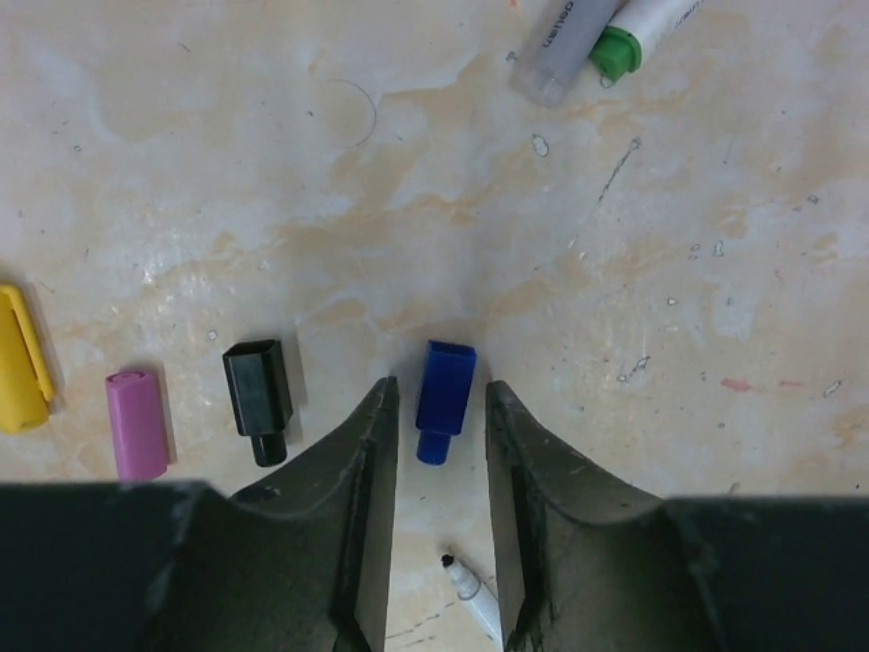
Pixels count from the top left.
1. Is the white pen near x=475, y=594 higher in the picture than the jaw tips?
No
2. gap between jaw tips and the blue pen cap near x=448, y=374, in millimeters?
10 millimeters
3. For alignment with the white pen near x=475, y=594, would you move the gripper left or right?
Right
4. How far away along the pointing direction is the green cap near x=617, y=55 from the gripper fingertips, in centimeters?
4.8 centimeters
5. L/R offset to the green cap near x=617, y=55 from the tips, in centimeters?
4.0 centimeters to the right
